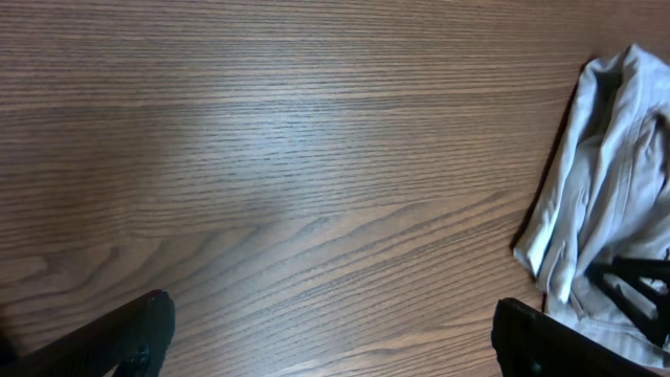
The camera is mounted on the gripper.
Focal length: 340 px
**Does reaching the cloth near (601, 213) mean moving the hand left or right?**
right

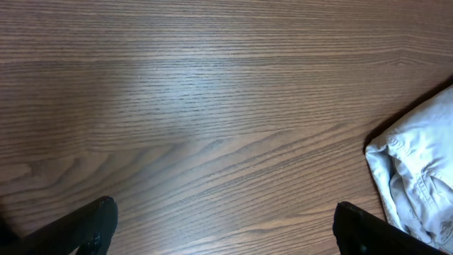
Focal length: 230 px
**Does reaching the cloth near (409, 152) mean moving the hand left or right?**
right

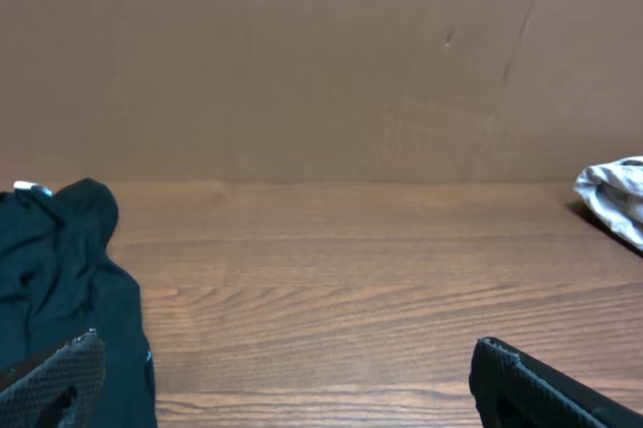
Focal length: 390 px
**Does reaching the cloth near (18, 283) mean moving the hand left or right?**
left

